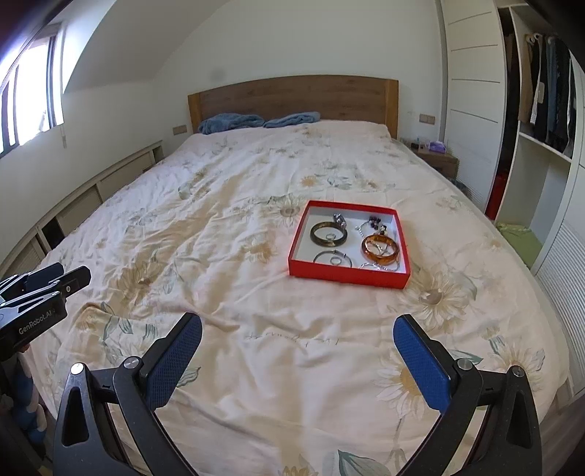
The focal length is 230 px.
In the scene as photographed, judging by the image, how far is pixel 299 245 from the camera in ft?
1.46

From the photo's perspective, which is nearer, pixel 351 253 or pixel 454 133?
pixel 351 253

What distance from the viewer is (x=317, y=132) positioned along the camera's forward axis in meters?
1.31

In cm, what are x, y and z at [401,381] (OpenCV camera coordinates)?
(12.2, 15.5, 21.4)

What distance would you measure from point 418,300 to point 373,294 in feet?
0.26

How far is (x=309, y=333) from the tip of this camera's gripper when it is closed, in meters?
0.18

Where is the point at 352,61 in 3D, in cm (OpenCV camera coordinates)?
(45.7, -156.8, 135.7)

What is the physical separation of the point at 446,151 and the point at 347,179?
162.7 cm

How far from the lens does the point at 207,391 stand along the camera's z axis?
224mm

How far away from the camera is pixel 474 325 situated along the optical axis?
261 millimetres

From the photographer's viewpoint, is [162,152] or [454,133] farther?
[162,152]

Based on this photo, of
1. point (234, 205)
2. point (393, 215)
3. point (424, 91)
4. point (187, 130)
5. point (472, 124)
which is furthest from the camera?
point (187, 130)

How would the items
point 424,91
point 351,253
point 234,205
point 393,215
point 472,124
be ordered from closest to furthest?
point 351,253
point 393,215
point 234,205
point 472,124
point 424,91

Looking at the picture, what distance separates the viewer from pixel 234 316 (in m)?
0.33

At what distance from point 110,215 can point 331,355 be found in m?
0.98

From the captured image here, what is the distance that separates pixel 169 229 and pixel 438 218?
2.220 feet

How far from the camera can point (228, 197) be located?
656mm

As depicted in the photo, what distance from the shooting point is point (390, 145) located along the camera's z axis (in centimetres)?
117.7

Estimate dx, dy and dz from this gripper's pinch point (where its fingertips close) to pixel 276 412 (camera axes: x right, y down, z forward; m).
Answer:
(-0.025, 0.146, 0.075)

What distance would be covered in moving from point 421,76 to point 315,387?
7.489 feet

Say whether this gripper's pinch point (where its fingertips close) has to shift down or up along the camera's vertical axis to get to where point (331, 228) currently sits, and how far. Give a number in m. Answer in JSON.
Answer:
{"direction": "up", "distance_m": 0.083}

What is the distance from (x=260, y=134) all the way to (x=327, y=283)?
1297mm

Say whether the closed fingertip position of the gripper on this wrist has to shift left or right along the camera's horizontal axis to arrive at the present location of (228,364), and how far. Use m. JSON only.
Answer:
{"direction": "left", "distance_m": 0.093}

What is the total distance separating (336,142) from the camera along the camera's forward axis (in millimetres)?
1199

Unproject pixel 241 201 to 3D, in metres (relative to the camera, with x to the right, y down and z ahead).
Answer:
(-0.162, -0.137, 0.625)

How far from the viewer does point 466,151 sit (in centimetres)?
130.1

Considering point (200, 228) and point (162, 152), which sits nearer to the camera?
point (200, 228)
